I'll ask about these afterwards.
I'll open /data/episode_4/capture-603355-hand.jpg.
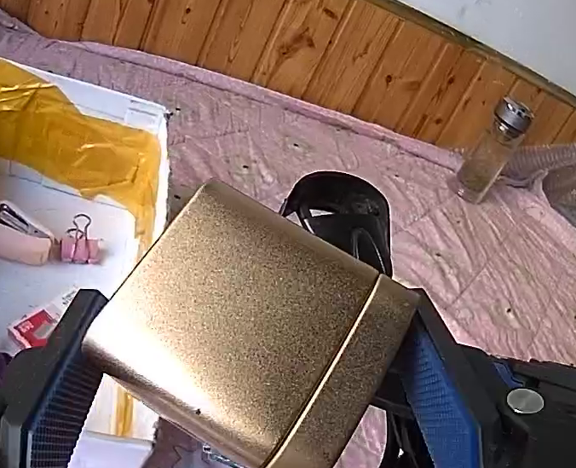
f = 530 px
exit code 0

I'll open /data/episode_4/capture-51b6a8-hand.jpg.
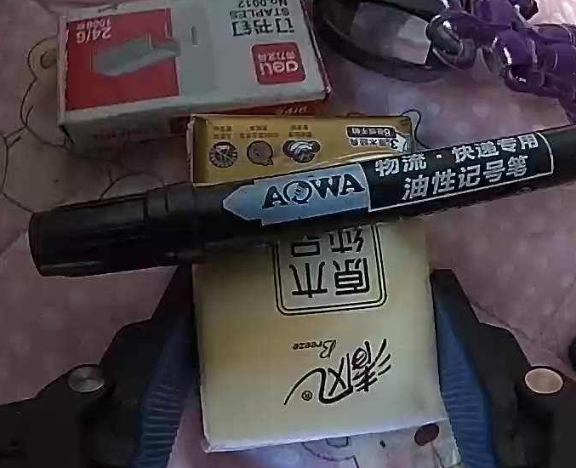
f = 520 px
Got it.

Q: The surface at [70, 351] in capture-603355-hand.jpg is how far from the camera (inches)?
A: The distance between the lens and the surface at [70, 351] in capture-603355-hand.jpg is 3.6 inches.
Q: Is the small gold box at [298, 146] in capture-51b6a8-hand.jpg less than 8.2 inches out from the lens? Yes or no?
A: yes
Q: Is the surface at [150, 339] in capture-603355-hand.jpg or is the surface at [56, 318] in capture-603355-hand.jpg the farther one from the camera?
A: From the camera's viewpoint, the farther of the surface at [150, 339] in capture-603355-hand.jpg and the surface at [56, 318] in capture-603355-hand.jpg is the surface at [56, 318] in capture-603355-hand.jpg.
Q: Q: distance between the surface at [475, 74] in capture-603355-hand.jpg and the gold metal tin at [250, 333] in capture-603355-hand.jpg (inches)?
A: The vector from the surface at [475, 74] in capture-603355-hand.jpg to the gold metal tin at [250, 333] in capture-603355-hand.jpg has a length of 35.0 inches.
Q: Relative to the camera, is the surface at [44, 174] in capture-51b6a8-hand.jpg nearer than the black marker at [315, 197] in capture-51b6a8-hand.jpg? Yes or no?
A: no
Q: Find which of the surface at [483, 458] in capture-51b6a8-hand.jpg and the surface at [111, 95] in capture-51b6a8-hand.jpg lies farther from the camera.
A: Between the surface at [483, 458] in capture-51b6a8-hand.jpg and the surface at [111, 95] in capture-51b6a8-hand.jpg, the object deeper in the scene is the surface at [111, 95] in capture-51b6a8-hand.jpg.
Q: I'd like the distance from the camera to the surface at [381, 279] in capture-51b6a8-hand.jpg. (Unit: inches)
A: Along the camera's viewing axis, the surface at [381, 279] in capture-51b6a8-hand.jpg is 4.3 inches out.
